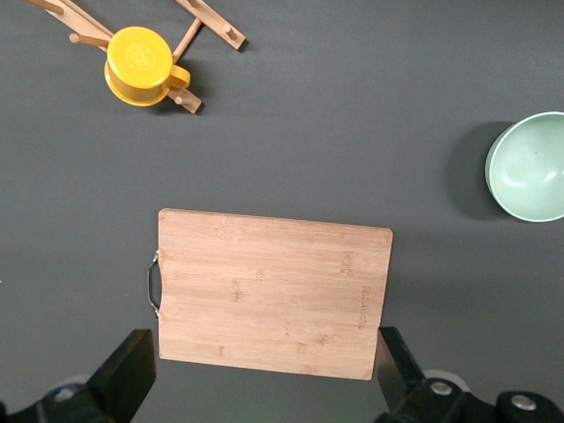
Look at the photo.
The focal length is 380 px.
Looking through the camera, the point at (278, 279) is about 21.7 in away.
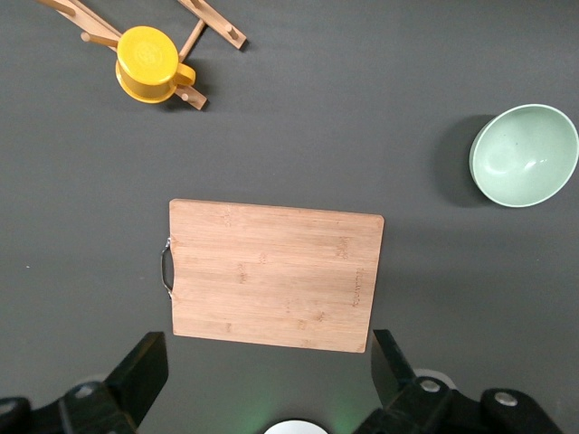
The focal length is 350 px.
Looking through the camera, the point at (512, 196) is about 19.2 in away.
